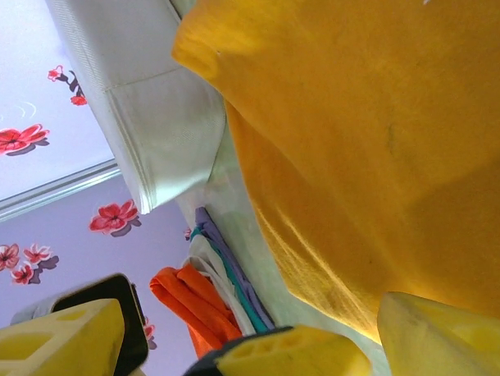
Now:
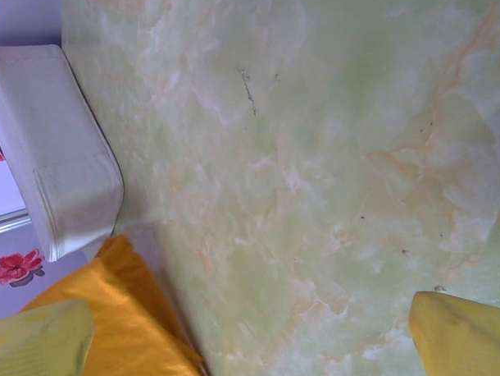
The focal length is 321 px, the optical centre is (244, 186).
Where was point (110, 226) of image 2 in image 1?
[207, 170]
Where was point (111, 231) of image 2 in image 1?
[208, 175]
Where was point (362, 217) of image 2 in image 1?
out of view
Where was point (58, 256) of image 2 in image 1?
[151, 207]
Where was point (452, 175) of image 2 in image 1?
out of view
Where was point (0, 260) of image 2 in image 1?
[100, 211]
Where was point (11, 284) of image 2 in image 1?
[112, 234]
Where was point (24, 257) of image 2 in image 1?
[120, 207]
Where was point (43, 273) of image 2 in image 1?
[139, 224]
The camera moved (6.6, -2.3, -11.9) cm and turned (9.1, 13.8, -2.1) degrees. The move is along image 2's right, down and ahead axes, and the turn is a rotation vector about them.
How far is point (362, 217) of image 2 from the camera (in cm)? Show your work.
In image 1: out of view, so can't triangulate
Depth ≈ 14.8 cm
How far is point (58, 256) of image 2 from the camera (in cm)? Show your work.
In image 1: (151, 207)
Lens distortion: small
With the camera's turn undone = (151, 207) rotated by (-9.1, -13.8, 2.1) degrees = (53, 259)
Parallax in x = 53 - 58 = -5 px, too small to triangulate
Depth ≈ 44.4 cm
